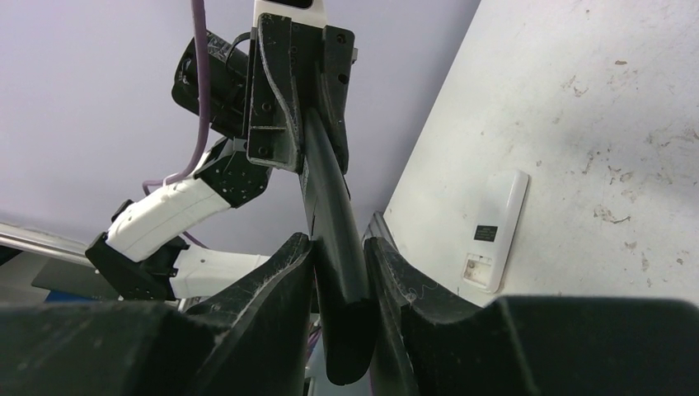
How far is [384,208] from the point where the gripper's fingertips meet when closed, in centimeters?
68.3

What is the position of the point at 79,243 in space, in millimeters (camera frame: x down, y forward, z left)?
(100, 765, 578)

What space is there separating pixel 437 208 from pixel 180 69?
0.40 metres

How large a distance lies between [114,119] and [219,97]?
505 mm

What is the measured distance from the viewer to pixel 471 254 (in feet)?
1.33

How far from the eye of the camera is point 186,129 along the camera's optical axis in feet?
2.31

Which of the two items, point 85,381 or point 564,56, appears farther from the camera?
point 564,56

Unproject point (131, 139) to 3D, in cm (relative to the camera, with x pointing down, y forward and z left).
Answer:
(-11.4, 70.3, 42.7)

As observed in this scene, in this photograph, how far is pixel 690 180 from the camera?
231 millimetres

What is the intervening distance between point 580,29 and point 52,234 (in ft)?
3.25

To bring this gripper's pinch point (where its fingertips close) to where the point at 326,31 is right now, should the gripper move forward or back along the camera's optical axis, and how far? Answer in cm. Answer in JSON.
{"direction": "forward", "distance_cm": 9.6}

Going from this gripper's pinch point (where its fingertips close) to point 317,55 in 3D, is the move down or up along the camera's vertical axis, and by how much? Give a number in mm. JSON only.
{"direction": "up", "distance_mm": 115}

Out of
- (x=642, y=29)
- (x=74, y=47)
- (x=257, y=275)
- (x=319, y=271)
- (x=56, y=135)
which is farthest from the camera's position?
(x=56, y=135)

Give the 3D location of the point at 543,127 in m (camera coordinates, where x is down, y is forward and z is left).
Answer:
(-0.075, 0.382, -0.211)

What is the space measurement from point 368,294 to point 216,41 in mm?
284

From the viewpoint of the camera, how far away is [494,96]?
19.57 inches

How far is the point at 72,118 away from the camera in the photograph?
2.228 ft

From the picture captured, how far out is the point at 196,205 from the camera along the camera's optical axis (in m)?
0.41

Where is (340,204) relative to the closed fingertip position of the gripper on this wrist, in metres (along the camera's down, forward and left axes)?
(-0.016, -0.014, -0.001)

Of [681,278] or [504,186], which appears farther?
[504,186]

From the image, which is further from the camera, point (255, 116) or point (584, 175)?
point (584, 175)

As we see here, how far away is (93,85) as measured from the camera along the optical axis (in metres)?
0.66

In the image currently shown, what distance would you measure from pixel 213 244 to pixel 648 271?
0.78 meters

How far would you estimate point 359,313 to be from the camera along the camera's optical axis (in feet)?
0.34

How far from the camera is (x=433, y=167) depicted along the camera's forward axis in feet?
2.03

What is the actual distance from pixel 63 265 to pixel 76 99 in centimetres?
37.8

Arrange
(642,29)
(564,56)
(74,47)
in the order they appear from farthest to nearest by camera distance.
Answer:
1. (74,47)
2. (564,56)
3. (642,29)
